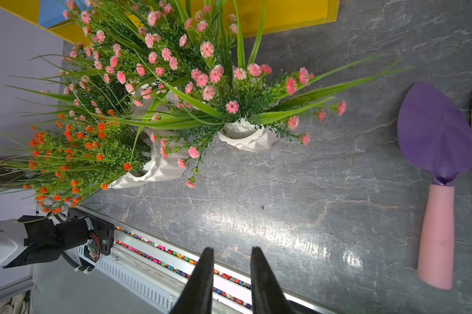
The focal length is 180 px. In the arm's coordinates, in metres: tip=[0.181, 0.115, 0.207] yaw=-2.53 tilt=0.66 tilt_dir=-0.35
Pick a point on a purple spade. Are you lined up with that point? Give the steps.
Purple spade: pixel (437, 142)
Going straight down, the gripper lands at: (284, 200)
Gap right in the image ~ 0.159 m
Gap up in the image ~ 0.070 m
Image right, in the arm's axes = (cos(yaw), sin(yaw)) = (cos(-2.53), sin(-2.53)) = (-0.819, -0.574)
Image up, in the arm's axes = (-sin(yaw), cos(yaw)) = (0.574, -0.819)
Move = gap right * image right + gap up * image up = 0.159 * (-0.819, -0.574) + 0.070 * (0.574, -0.819) = (-0.090, -0.149) m
Target = tip + move = (0.181, 0.115) + (-0.090, -0.149) = (0.091, -0.034) m
Distance to move = sqrt((-0.090)**2 + (-0.149)**2) = 0.174 m
Lined up (within 0.02 m)? 0.174 >= 0.02, so no
